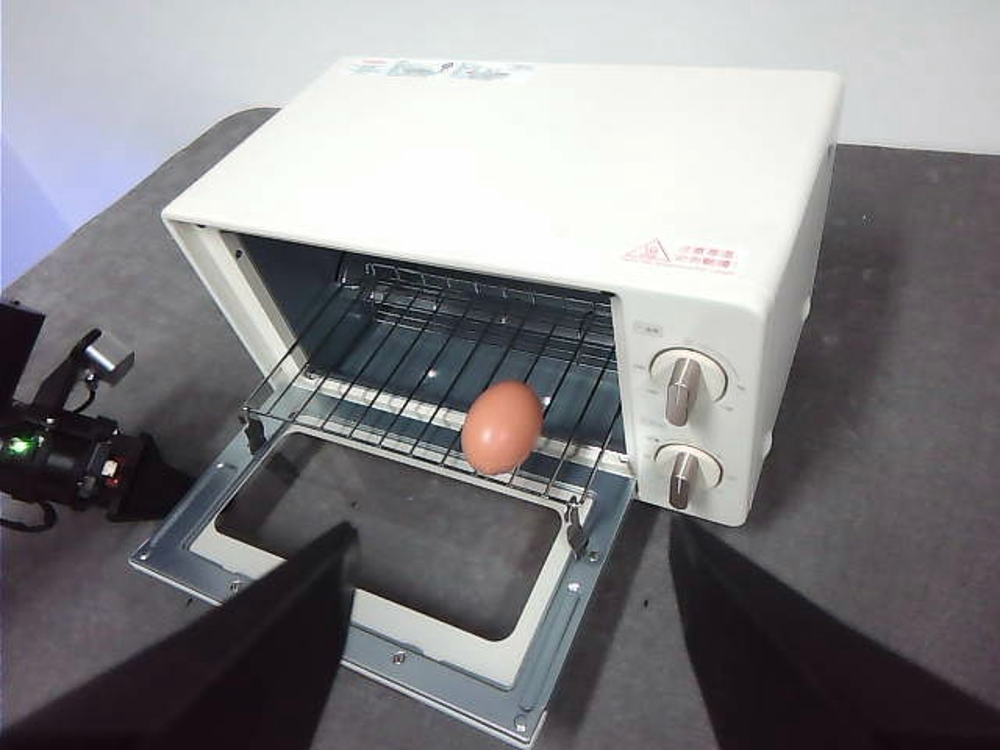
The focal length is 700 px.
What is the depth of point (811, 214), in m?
0.369
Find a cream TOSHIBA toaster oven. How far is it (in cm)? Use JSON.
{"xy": [435, 230], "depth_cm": 36.3}
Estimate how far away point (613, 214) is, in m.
0.346
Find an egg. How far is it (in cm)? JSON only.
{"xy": [502, 428], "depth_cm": 40.5}
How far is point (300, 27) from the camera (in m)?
0.832
